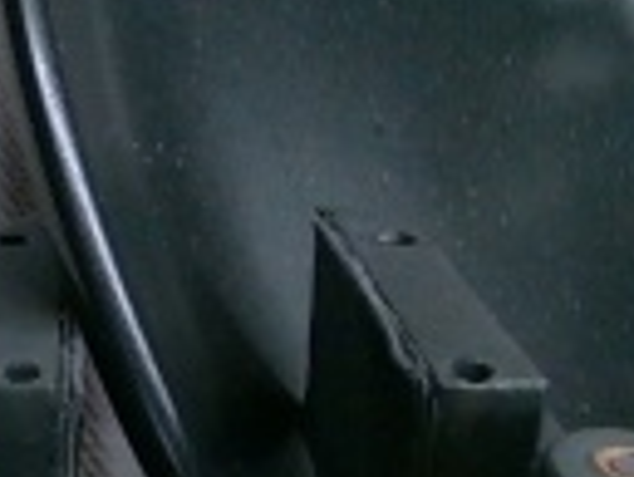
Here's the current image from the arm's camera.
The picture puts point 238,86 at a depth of 15.1 cm.
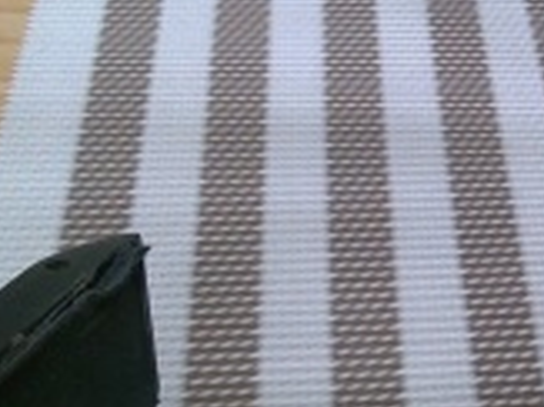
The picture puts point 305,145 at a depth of 14.0 cm.
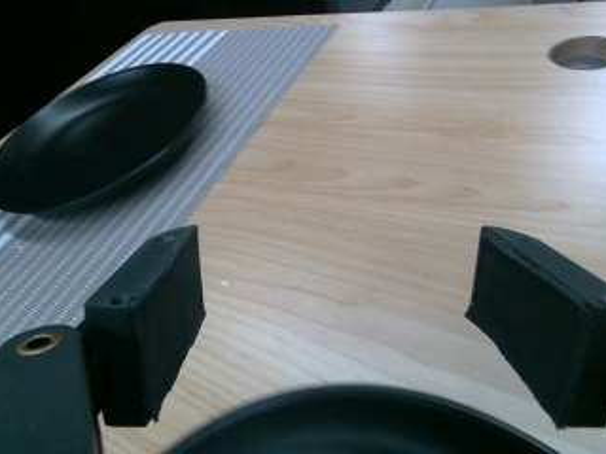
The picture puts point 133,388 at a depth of 7.0 cm.
